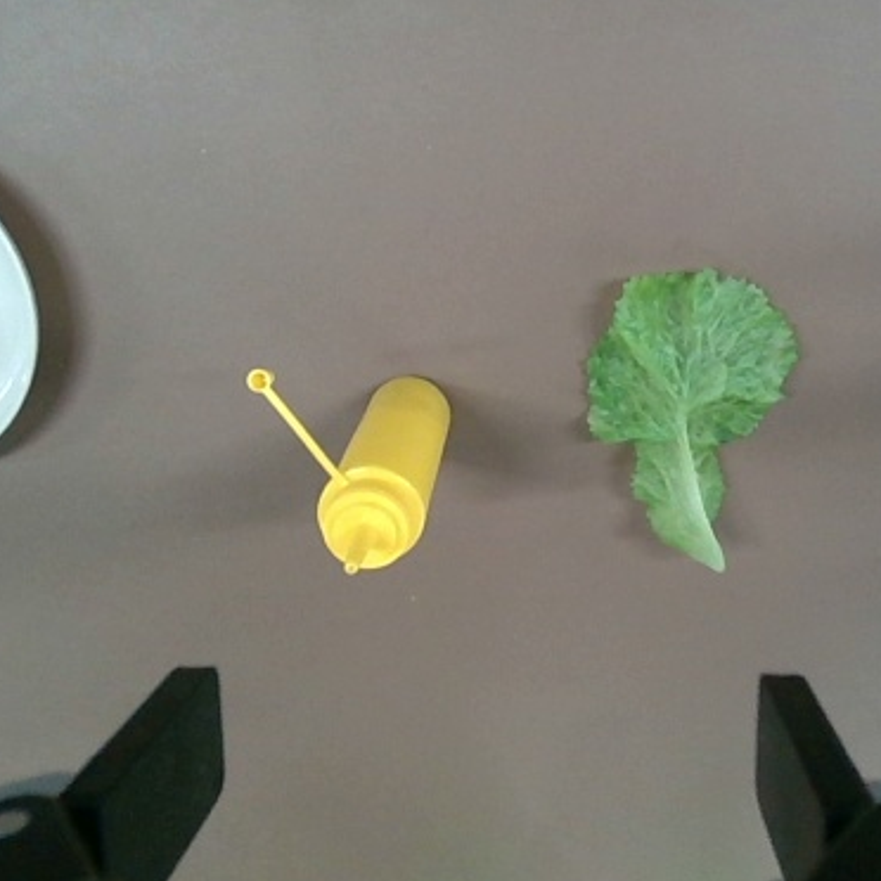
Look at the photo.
If a tape measure were stretched from the green lettuce leaf at (690, 363) to the yellow squeeze bottle at (375, 500), which way would it unroll in the image, right or left?
Answer:
Left
After turning the picture upside down, would the green lettuce leaf at (690, 363) end up nearer the top edge than the yellow squeeze bottle at (375, 500)?
Answer:
No
Which of left or right would make the claim 'the yellow squeeze bottle at (375, 500) isn't on the gripper's ___' a lie, judging by the camera view?
Answer:
Left
